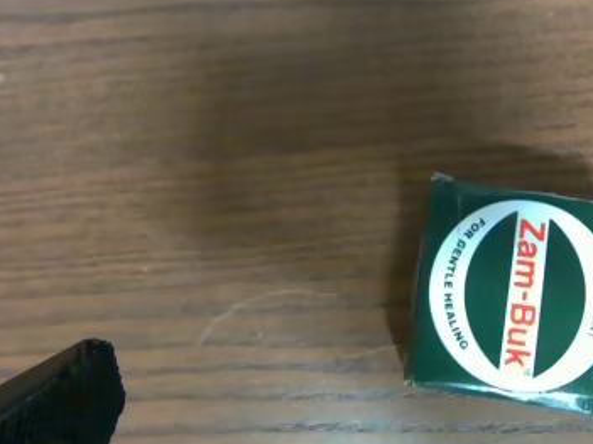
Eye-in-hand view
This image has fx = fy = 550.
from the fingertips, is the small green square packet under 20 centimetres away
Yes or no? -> yes
